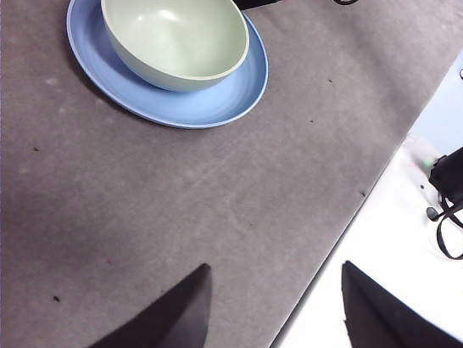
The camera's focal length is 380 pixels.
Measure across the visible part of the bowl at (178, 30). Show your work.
True size: about 13.5 cm
Edge pixels: (108, 34), (248, 34)
Apparent size = 248 - 108 = 140 px
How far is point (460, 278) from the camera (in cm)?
46.7
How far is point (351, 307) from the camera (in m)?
0.107
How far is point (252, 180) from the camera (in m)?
0.396
